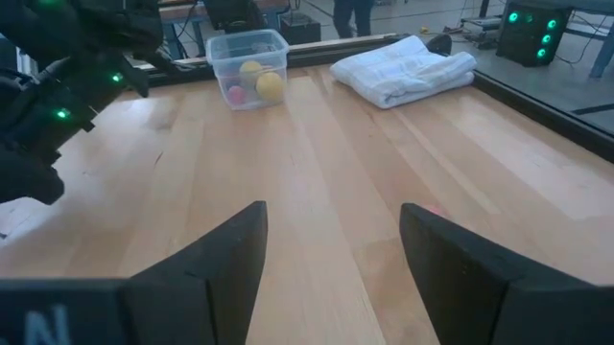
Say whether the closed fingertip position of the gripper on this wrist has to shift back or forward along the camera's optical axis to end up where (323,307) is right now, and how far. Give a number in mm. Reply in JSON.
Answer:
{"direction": "forward", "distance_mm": 103}

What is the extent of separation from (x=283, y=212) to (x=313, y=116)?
0.202 metres

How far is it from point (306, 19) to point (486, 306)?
2777 millimetres

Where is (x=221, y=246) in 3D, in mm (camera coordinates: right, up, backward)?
(-21, -18, -74)

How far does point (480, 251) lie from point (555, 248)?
227 mm

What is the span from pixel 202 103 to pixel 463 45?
3794 mm

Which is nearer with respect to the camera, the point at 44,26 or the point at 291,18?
the point at 44,26

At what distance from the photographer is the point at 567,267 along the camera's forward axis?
22.1 centimetres

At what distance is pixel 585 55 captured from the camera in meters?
2.769

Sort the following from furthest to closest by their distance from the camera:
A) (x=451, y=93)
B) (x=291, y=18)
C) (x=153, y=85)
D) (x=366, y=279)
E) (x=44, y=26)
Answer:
(x=291, y=18) > (x=153, y=85) > (x=451, y=93) > (x=44, y=26) > (x=366, y=279)

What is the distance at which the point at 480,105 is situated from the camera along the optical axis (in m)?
0.440

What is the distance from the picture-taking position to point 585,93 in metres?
2.329

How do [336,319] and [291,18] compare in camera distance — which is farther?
[291,18]

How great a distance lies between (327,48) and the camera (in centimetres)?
68.9

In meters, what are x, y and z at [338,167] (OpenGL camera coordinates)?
(0.032, 0.004, -0.346)

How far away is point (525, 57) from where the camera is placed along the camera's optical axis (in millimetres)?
2885

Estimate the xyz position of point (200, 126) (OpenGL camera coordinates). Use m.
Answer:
(-0.159, 0.064, -0.456)

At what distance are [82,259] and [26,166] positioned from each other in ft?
0.286

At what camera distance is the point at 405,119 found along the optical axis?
0.426 metres

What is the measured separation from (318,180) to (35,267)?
0.259 m

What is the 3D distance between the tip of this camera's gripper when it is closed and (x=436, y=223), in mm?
34

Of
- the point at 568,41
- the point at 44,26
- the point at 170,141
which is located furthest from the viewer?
the point at 568,41

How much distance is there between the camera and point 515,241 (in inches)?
9.62

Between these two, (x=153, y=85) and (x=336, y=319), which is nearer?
(x=336, y=319)

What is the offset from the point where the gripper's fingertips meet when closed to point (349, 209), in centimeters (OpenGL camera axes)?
(2.7, -1.7, -18.0)

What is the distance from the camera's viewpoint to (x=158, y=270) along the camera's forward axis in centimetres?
6.3

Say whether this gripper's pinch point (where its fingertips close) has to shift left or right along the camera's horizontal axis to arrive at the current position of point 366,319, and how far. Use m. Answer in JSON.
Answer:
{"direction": "right", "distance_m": 0.027}
